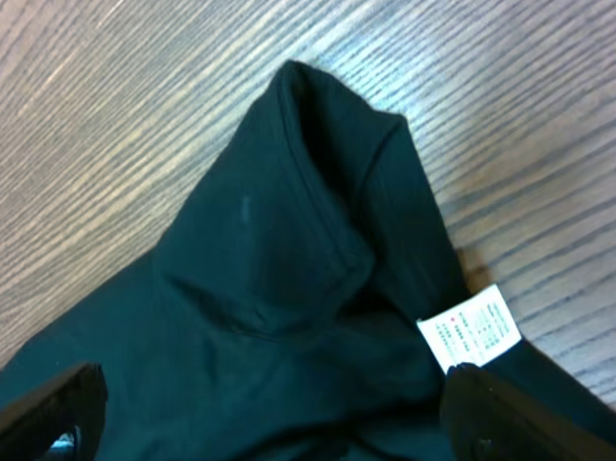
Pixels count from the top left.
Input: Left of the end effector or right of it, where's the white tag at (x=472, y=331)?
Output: right
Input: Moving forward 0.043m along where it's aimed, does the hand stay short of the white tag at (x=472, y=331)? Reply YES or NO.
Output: YES.
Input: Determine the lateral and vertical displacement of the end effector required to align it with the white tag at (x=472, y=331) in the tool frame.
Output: Right by 0.083m / down by 0.041m.
